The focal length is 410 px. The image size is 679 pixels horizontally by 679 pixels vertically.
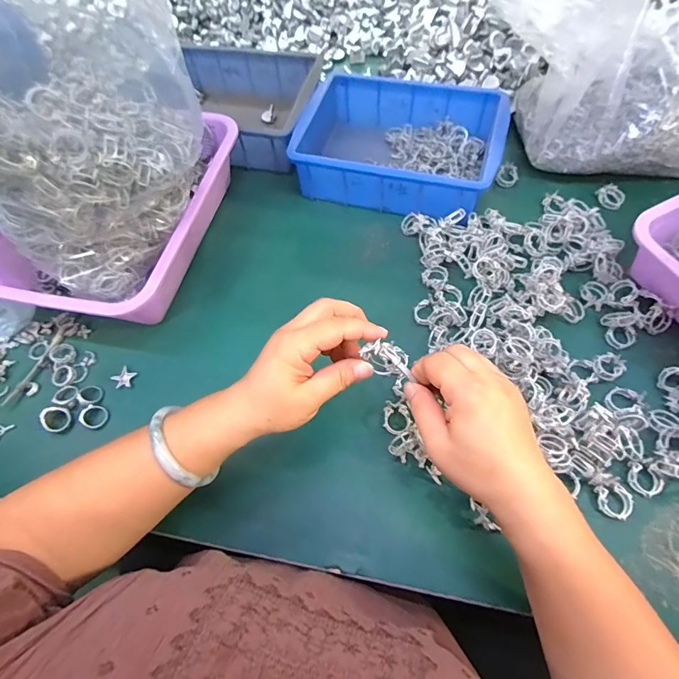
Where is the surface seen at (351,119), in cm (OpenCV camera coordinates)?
(1.8, -31.2, 57.7)

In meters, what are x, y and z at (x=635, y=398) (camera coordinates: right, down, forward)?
(0.275, 0.055, 0.378)

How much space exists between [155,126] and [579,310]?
0.457 metres

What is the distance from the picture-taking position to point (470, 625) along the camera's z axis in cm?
51.7

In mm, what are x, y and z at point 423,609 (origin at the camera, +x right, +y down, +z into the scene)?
(82, 262, 394)

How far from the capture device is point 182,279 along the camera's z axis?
0.485 meters

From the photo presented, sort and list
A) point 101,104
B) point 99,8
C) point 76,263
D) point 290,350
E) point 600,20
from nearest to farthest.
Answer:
point 290,350
point 101,104
point 76,263
point 600,20
point 99,8

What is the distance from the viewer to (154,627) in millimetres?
214

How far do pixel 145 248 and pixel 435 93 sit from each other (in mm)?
411

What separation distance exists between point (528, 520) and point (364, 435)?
0.177 metres

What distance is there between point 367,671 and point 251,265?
0.398 m

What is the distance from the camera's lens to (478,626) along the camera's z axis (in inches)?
20.17

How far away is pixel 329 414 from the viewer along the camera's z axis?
1.324 ft

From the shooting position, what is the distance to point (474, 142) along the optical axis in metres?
0.528

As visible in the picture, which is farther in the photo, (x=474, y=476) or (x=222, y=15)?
(x=222, y=15)

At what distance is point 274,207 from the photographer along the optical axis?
531 mm

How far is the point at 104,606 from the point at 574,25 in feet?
2.334

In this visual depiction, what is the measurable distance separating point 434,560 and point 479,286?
0.899ft

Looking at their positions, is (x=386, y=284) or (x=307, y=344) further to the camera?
(x=386, y=284)

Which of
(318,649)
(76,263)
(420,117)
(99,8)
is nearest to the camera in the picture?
(318,649)

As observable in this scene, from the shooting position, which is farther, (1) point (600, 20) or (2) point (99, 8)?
(2) point (99, 8)

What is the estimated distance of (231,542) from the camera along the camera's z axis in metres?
0.353

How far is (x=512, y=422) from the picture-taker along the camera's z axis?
254 millimetres
